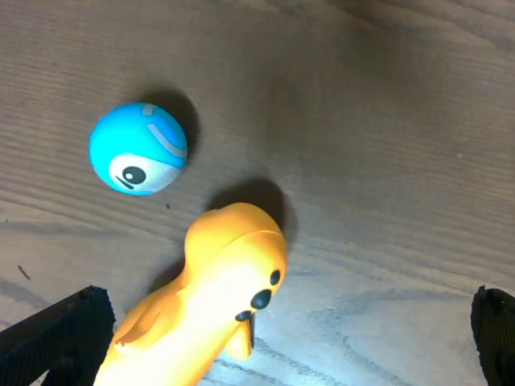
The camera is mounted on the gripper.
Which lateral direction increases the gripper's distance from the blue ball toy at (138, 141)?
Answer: Right.
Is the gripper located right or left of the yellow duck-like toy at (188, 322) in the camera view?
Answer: Right.
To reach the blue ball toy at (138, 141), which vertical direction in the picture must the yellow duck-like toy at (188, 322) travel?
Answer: Up.
